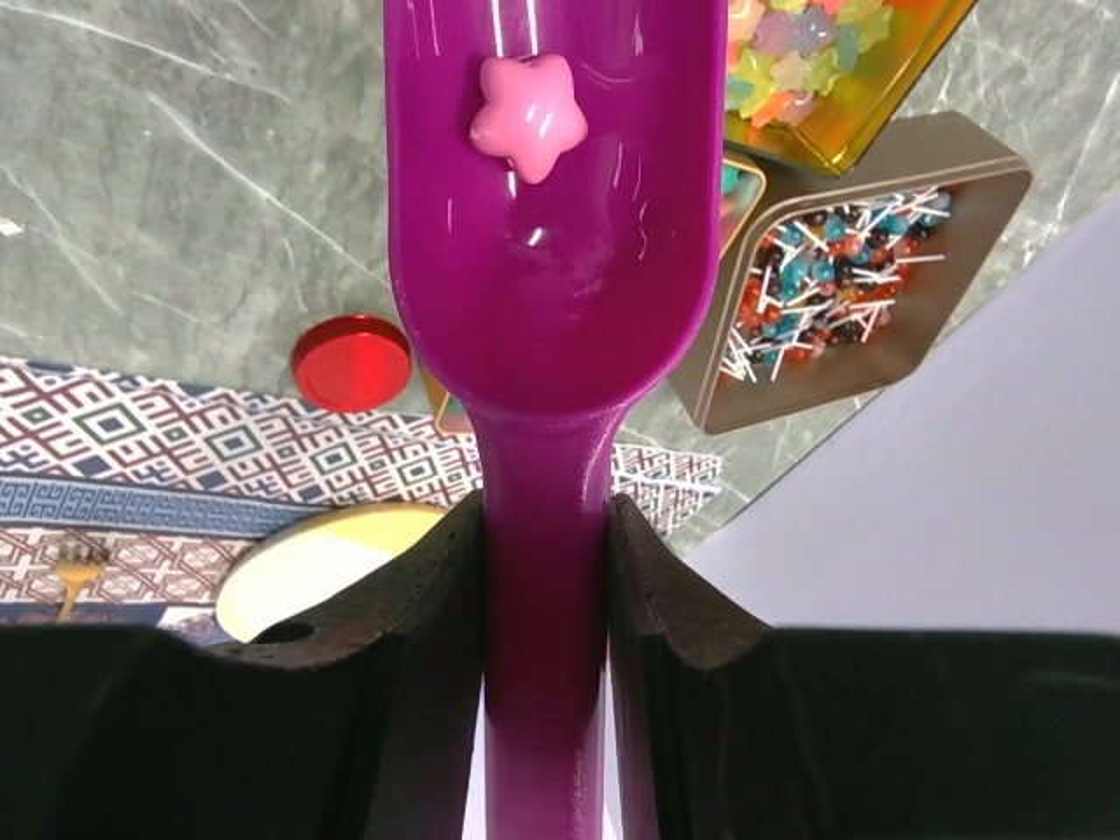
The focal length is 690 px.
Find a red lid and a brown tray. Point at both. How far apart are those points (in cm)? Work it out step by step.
Red lid: at (352, 363), depth ≈ 37.1 cm
Brown tray: at (938, 149), depth ≈ 37.5 cm
Offset in the image plane ≈ 34.1 cm
Depth offset = 37.5 − 37.1 = 0.4 cm
Straight-line distance = √(offset in the image plane² + depth offset²) = √(34.1² + 0.4²) = 34.1 cm
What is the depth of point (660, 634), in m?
0.072
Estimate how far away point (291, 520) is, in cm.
47.4
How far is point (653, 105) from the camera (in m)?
0.117
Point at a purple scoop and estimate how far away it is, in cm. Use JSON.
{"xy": [553, 296], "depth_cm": 12.1}
